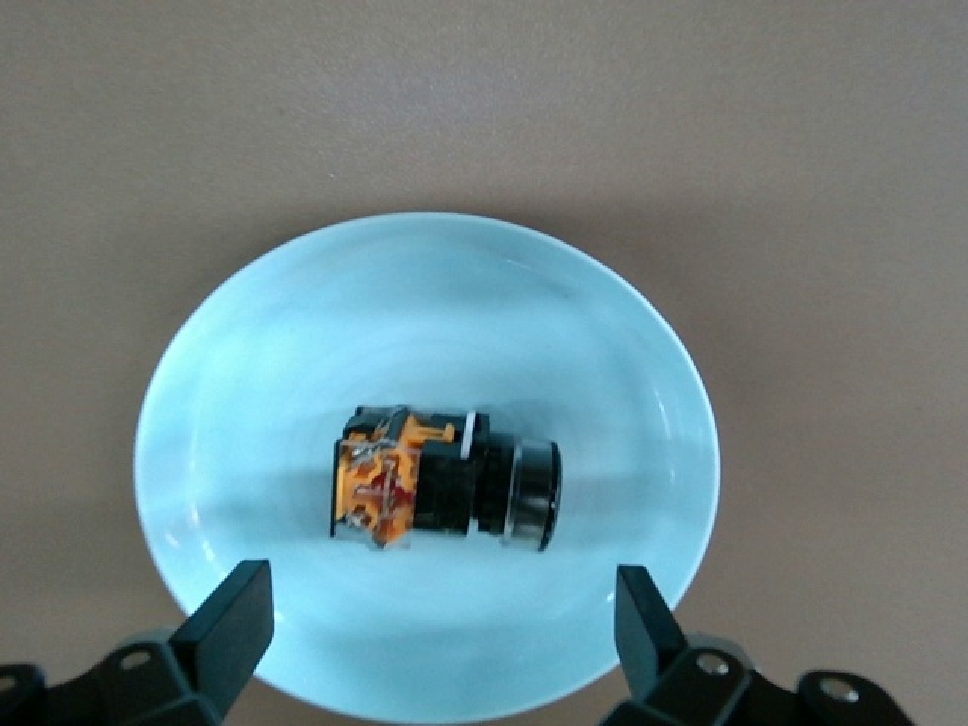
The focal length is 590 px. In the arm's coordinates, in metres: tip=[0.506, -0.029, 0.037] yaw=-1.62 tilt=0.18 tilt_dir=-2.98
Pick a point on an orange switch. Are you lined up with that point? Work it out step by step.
Orange switch: at (439, 490)
Where the gripper would land: (449, 540)
Offset right in the picture ≈ -0.003 m
Offset up in the picture ≈ 0.018 m
Picture right, in the arm's axes = (cos(yaw), sin(yaw)) = (cos(-1.62), sin(-1.62)) = (-0.049, -0.999)
Picture up, in the arm's axes = (-sin(yaw), cos(yaw)) = (0.999, -0.049)
Move = offset right × picture right + offset up × picture up = -0.003 × (-0.049, -0.999) + 0.018 × (0.999, -0.049) = (0.018, 0.002) m
Target = tip + move = (0.506, -0.029) + (0.018, 0.002) = (0.524, -0.027) m
Length of the move = √(0.018² + 0.002²) = 0.018 m
Lined up (within 0.02 m)? 0.018 < 0.02, so yes
